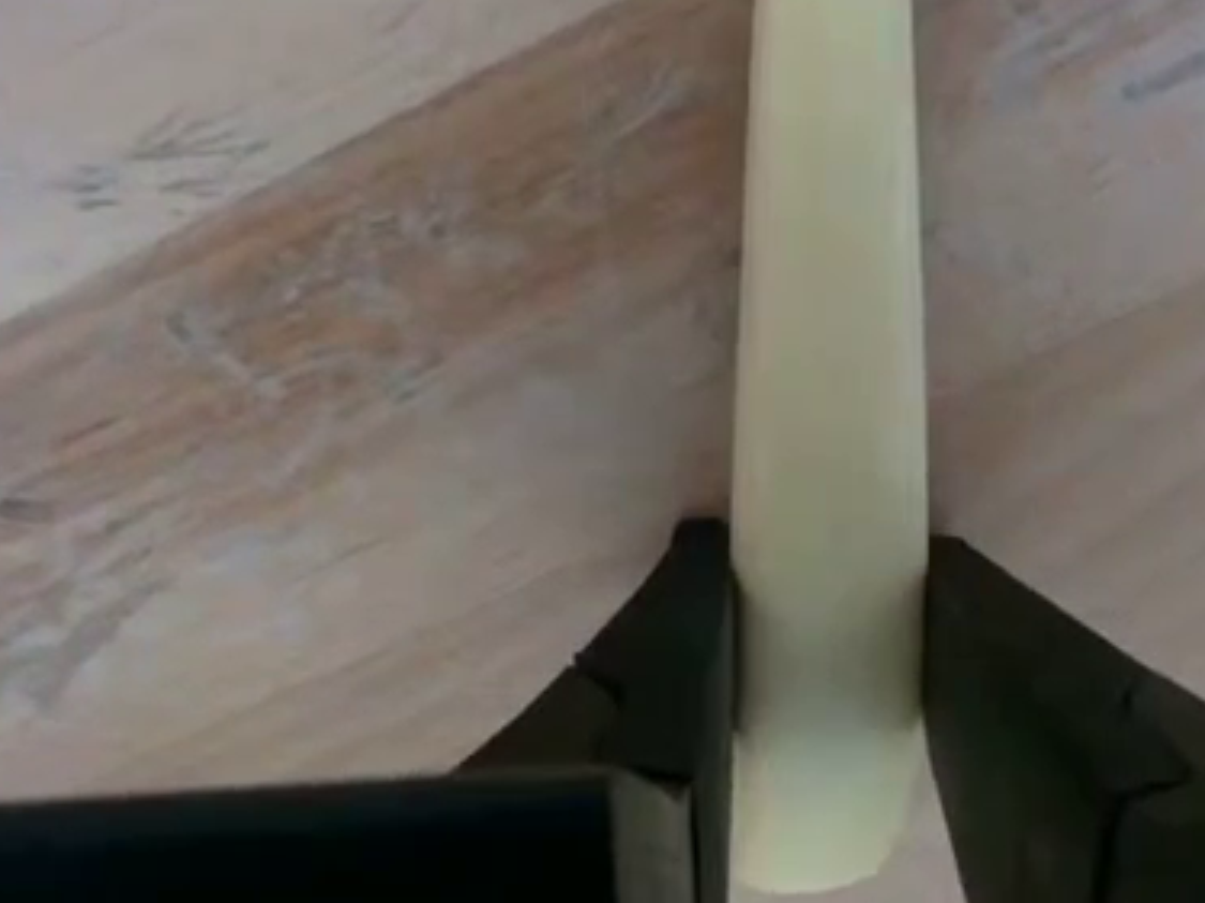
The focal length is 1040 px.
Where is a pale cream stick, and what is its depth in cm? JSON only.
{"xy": [833, 490], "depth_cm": 8.8}
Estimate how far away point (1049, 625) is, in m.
0.082
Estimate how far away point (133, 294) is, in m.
0.088
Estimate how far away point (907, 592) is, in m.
0.092
